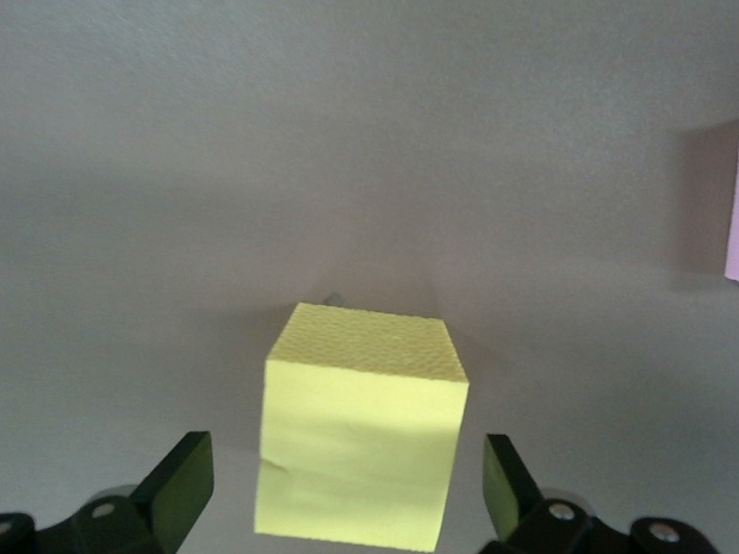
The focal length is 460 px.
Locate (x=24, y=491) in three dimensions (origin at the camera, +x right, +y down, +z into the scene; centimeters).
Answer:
(-16.2, 10.1, 21.6)

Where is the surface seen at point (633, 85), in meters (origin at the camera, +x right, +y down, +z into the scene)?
(0.098, -0.071, 0.170)

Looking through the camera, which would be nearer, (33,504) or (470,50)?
(470,50)

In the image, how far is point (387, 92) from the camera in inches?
6.83

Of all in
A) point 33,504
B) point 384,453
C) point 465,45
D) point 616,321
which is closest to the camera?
point 384,453

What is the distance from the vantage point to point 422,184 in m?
0.18

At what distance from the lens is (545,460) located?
0.21 meters

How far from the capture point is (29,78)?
6.90 inches

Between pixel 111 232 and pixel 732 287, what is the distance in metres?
0.26

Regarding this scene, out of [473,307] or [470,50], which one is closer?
[470,50]

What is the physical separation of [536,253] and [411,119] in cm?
7.2

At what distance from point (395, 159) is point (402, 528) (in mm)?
128

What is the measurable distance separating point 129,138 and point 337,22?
0.09 metres

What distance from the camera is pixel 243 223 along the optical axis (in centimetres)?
18.6

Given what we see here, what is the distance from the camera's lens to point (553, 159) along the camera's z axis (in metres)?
0.18

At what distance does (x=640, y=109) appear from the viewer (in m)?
0.17

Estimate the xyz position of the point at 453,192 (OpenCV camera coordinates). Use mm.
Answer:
(33, -33, 181)

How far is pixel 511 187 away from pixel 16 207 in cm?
19.7

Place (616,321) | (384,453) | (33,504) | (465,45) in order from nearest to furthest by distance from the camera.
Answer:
(384,453), (465,45), (616,321), (33,504)

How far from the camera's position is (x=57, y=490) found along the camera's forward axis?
216 millimetres

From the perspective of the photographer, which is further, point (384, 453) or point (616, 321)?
point (616, 321)

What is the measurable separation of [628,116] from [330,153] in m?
0.11

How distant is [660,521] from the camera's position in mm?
96
